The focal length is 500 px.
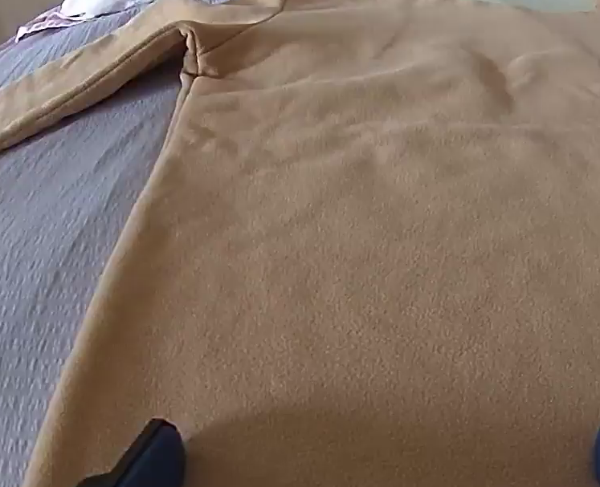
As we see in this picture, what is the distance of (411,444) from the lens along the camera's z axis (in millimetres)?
107

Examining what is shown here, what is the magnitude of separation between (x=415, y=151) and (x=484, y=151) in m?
0.028

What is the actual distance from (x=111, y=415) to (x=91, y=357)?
0.020m

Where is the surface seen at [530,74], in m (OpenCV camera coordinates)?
(0.117, -0.093, 0.230)

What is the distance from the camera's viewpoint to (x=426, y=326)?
0.425 feet

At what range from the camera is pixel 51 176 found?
0.730 feet

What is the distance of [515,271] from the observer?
138 millimetres

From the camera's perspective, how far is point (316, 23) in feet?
0.951

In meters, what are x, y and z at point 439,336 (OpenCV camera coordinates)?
(0.037, 0.025, 0.127)

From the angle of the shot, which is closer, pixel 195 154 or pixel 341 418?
pixel 341 418

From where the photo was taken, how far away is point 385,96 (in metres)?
0.220

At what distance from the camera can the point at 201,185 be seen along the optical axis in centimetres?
18.7

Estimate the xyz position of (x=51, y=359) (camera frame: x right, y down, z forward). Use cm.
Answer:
(-8.2, 3.5, 14.3)

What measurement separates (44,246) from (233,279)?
91 millimetres

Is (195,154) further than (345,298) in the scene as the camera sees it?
Yes

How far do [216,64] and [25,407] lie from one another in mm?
196

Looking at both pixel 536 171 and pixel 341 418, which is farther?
pixel 536 171

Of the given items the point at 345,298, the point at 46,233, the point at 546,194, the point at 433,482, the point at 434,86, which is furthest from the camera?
the point at 434,86

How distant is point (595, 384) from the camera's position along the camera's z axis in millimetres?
108

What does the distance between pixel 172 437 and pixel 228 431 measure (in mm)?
16

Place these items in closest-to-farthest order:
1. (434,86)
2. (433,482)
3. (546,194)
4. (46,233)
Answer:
(433,482), (546,194), (46,233), (434,86)

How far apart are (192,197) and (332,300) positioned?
7.3cm

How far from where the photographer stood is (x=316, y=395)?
0.393 ft
